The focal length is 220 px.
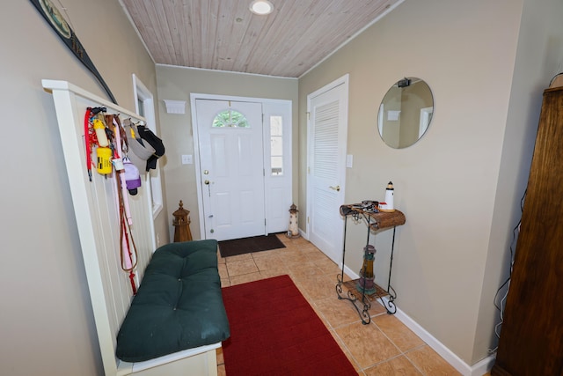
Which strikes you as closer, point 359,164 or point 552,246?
point 552,246

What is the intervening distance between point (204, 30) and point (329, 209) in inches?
90.2

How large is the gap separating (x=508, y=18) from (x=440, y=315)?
1775 millimetres

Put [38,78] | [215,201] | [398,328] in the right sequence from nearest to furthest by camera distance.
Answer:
[38,78] → [398,328] → [215,201]

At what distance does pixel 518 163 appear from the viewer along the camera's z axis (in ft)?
4.09

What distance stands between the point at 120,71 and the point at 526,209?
8.66 ft

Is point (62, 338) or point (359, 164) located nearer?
point (62, 338)

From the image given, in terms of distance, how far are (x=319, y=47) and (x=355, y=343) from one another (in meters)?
2.75

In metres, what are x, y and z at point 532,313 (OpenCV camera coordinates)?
(1.34, 0.66, 1.19)

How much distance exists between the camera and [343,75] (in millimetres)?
2371

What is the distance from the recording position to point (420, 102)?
1581 mm

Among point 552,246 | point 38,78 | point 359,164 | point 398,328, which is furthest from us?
point 359,164

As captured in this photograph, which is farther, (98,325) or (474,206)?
(474,206)

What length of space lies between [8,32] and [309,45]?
2263 mm

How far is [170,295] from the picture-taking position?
121 centimetres

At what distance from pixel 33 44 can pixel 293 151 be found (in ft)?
9.83

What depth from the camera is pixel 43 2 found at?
2.55ft

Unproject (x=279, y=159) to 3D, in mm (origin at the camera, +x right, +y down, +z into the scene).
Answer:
(-35, -444, 3537)

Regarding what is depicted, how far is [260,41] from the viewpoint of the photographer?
7.34ft

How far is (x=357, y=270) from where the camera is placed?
2363 millimetres

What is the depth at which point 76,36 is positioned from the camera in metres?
1.00

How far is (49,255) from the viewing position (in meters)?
0.77

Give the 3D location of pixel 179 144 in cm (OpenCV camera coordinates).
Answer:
(-136, -58, 300)
